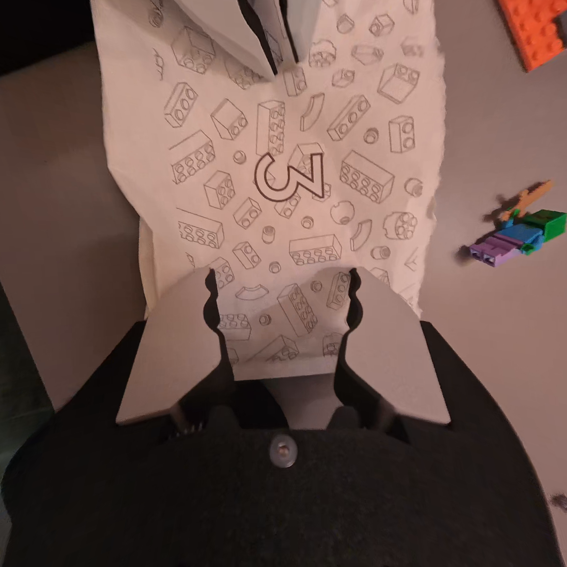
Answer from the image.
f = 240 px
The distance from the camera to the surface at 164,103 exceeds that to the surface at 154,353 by 4.0 cm.
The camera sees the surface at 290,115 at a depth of 12.2 cm.
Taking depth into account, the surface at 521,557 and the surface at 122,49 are 19.9 cm apart.
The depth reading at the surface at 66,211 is 14.3 cm.
